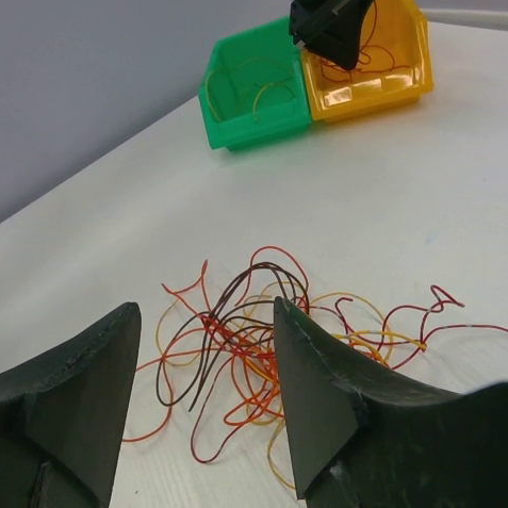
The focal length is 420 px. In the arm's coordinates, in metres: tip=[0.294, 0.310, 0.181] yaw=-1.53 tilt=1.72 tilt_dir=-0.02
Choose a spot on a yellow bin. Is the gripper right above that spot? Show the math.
Yellow bin: pixel (392, 74)
Going straight down, the gripper lands at: (309, 477)
Offset right in the image ≈ 0.161 m
Offset up in the image ≈ 0.340 m
Image right, in the arm's axes = (cos(yaw), sin(yaw)) = (cos(-1.53), sin(-1.53)) = (0.041, -0.999)
Image up, in the arm's axes = (-sin(yaw), cos(yaw)) = (0.999, 0.041)
Move = offset right × image right + offset up × image up = 0.161 × (0.041, -0.999) + 0.340 × (0.999, 0.041) = (0.346, -0.147) m
New position = tip + move = (0.294, 0.310) + (0.346, -0.147) = (0.640, 0.163) m
Distance to move = √(0.346² + (-0.147)²) = 0.376 m
Lined up (within 0.02 m)? 0.376 ≥ 0.02, so no
